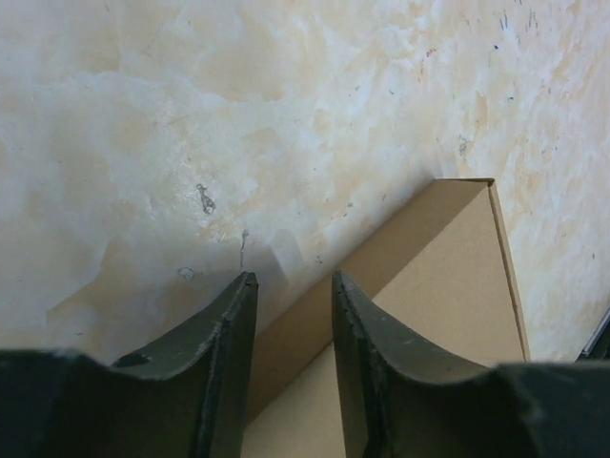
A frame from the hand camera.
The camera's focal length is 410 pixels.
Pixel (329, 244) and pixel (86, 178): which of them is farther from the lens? Pixel (329, 244) is further.
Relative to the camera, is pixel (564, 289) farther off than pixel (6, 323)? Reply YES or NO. YES
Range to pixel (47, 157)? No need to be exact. I'd estimate 11 cm.
